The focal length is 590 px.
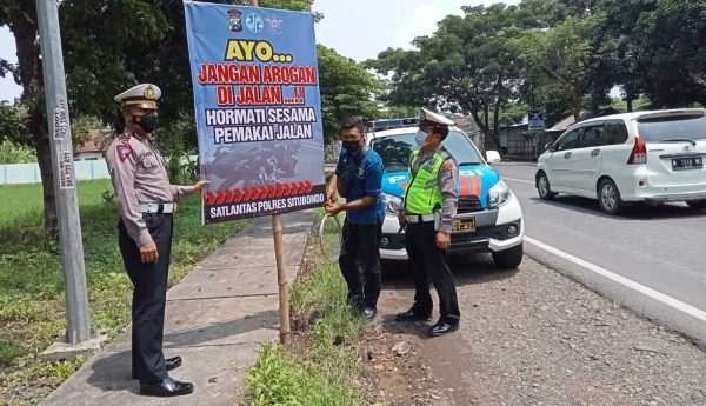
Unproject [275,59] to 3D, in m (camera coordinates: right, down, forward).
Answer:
(-0.56, -1.04, 4.29)

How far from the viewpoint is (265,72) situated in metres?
4.24

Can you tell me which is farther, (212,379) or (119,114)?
(119,114)

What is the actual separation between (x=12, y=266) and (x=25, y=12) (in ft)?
12.0

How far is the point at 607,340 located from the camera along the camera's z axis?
175 inches

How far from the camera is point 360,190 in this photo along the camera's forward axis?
4891 mm

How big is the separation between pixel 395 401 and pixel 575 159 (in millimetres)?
8836

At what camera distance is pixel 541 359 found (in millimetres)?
4180

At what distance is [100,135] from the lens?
19.0 meters

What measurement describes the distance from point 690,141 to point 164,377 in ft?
29.1

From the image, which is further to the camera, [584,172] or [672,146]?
[584,172]

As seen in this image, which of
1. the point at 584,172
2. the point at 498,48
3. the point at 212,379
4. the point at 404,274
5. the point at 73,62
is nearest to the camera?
the point at 212,379

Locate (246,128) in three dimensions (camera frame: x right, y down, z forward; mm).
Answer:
(-751, -523, 4184)

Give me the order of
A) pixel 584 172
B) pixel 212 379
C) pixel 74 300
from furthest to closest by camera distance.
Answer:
pixel 584 172
pixel 74 300
pixel 212 379

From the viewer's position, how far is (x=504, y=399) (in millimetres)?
3617

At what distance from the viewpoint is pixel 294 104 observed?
4.43m

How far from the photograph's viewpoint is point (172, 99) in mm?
11180

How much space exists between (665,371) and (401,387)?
1.72m

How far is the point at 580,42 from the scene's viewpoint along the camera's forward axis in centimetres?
2919

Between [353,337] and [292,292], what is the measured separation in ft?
3.54

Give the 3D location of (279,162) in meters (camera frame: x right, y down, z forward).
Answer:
(-0.54, -0.30, 4.39)

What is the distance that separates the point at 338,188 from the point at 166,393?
218 centimetres

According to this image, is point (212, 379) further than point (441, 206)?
No
